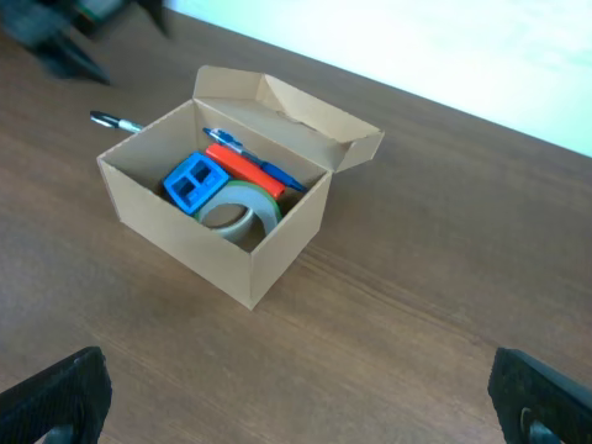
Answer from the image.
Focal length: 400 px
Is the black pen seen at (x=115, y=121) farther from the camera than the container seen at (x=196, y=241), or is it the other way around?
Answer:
the black pen
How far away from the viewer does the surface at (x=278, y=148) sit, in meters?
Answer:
0.439 m
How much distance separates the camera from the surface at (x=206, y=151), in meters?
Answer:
0.466 m
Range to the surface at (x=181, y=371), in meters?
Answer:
0.372 m
